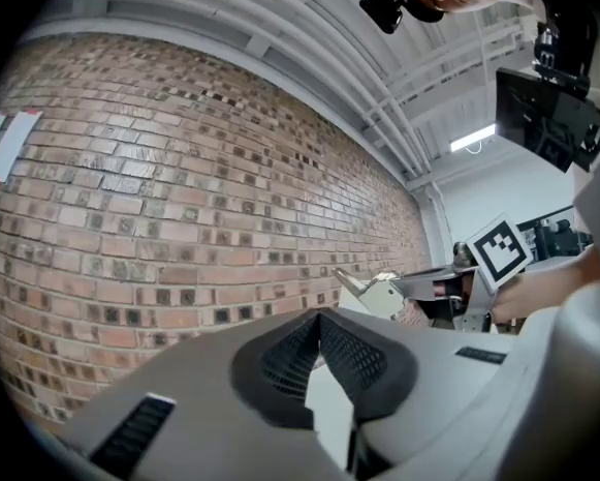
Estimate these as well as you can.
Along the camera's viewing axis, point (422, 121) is 1165 millimetres out.
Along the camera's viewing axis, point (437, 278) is 145 millimetres out.
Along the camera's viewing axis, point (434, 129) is 1420 millimetres out.
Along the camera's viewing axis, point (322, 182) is 827 millimetres out.
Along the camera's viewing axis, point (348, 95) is 906 millimetres out.
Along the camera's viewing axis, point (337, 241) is 793 millimetres out.
